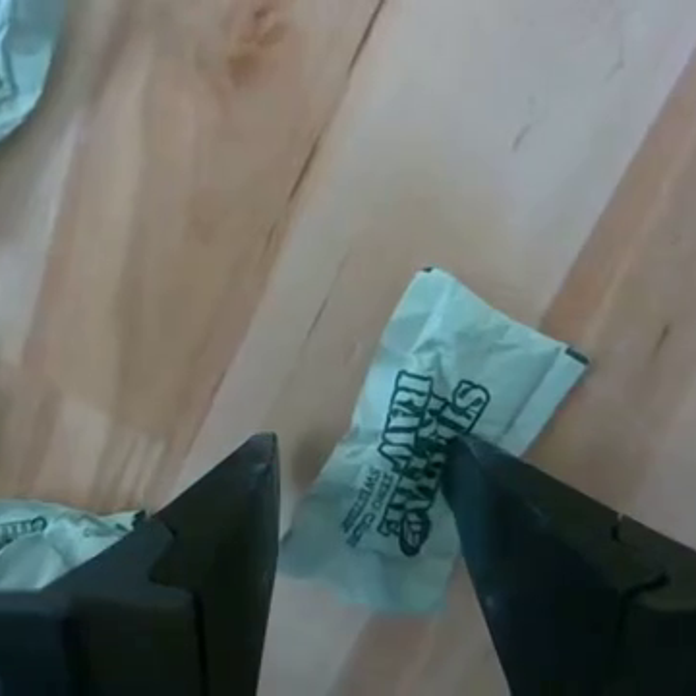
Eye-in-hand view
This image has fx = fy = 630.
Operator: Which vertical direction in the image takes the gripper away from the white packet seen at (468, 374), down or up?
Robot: down
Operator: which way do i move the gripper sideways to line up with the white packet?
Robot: right
